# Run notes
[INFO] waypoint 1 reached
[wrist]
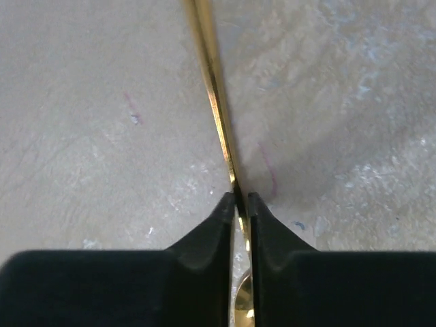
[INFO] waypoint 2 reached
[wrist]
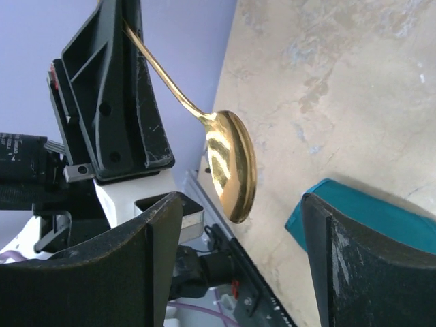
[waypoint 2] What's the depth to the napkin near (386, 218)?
0.287 meters
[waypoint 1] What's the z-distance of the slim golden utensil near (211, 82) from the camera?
0.139 meters
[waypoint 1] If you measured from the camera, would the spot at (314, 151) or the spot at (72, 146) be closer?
the spot at (314, 151)
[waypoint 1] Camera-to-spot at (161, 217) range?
0.167 meters
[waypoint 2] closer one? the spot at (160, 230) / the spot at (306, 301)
the spot at (160, 230)
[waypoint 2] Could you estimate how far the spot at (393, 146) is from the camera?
0.299 meters
